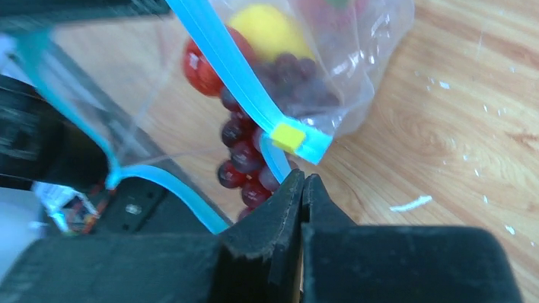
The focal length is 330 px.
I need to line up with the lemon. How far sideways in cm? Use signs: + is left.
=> 3.5
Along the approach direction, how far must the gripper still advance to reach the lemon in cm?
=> 16.7
